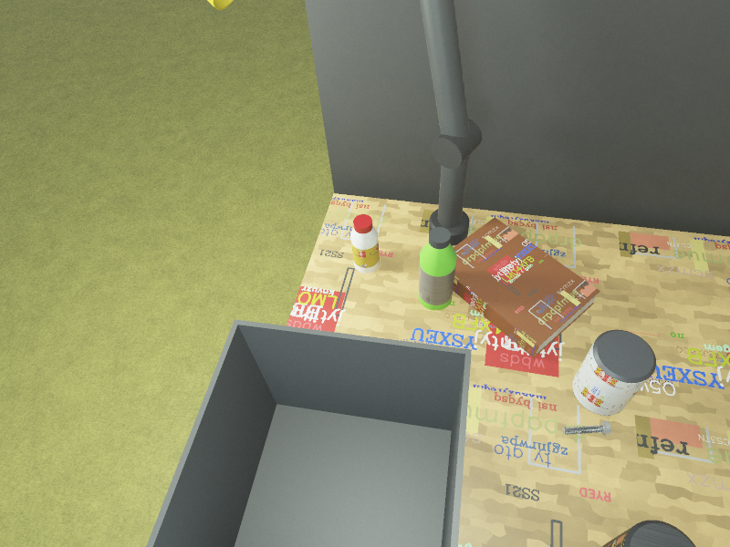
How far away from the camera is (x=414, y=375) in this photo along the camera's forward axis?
0.596 metres

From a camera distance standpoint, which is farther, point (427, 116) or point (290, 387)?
point (427, 116)

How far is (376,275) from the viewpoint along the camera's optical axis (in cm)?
88.0

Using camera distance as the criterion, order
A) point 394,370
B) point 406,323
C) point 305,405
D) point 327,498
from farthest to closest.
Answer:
point 406,323, point 305,405, point 327,498, point 394,370

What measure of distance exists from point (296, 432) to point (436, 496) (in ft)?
0.673

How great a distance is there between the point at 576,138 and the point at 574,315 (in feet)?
0.932

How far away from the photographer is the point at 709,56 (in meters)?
0.692

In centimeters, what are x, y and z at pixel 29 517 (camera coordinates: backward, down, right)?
(-129.0, 60.3, -82.8)

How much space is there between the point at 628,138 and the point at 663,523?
1.818 feet

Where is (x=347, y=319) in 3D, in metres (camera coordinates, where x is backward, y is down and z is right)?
(-0.831, 0.073, -0.028)

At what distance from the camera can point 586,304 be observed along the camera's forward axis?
79.6 cm

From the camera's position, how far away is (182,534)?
0.497m

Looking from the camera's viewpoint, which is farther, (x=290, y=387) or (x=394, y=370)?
(x=290, y=387)

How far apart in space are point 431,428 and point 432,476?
64 mm

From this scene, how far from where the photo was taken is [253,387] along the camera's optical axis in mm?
645

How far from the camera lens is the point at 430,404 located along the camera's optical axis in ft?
2.140

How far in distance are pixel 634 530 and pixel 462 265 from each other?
0.429 m

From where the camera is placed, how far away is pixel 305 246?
5.796ft

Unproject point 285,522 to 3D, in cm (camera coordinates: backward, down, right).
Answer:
(-65.2, 31.2, -10.0)

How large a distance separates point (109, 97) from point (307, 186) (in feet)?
3.804

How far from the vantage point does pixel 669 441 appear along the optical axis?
0.685 m

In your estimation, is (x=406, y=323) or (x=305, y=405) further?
(x=406, y=323)

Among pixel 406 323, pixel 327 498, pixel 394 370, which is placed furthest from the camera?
pixel 406 323
